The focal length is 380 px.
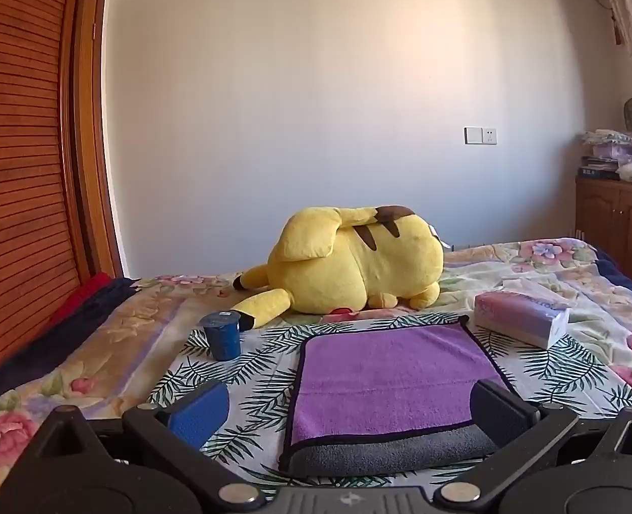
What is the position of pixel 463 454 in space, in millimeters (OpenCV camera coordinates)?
(145, 195, 316)

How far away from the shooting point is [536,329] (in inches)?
20.12

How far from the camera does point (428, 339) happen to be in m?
0.58

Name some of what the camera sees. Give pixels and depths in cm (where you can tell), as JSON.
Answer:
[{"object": "blue cup", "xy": [221, 333], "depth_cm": 57.5}, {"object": "tissue pack", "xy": [519, 316], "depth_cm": 53.8}, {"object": "grey underside", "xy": [389, 453], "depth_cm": 32.5}, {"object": "yellow plush toy", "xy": [353, 263], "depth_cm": 78.5}, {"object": "purple towel", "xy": [393, 379], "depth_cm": 48.0}, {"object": "wooden wardrobe", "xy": [6, 173]}]

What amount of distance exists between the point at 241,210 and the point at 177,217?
0.35 metres

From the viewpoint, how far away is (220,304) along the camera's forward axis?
88.6 centimetres

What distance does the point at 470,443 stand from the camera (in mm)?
321

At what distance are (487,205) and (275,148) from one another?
42.85 inches

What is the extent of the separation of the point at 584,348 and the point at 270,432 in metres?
0.50

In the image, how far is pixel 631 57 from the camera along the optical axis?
3.921ft

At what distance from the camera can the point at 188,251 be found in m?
1.89

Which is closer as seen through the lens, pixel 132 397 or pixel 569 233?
pixel 132 397

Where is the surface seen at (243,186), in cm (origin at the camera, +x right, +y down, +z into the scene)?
(-35.4, -34.8, 179.6)

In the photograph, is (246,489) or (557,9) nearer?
(246,489)

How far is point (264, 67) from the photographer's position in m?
1.66

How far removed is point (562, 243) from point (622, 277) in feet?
0.80

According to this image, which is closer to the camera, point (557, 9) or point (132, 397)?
point (132, 397)

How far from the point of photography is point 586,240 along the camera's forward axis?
5.297 ft
